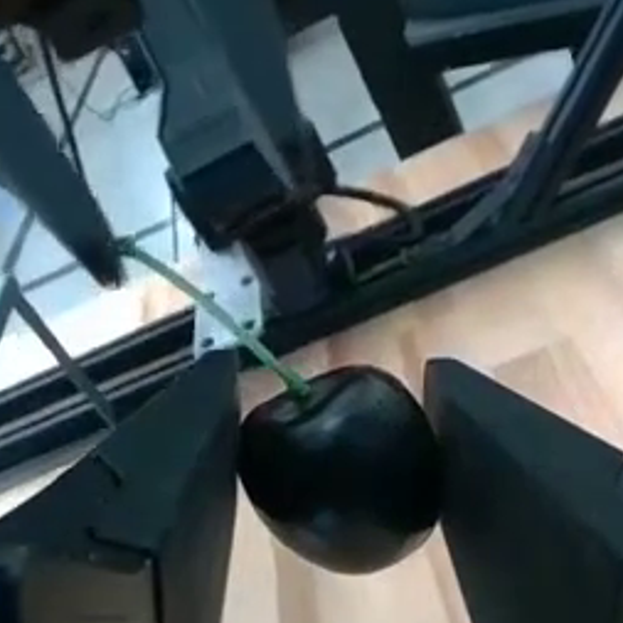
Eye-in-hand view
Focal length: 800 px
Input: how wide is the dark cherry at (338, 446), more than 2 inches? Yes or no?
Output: No.
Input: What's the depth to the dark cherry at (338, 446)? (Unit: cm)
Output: Approx. 8.9 centimeters.
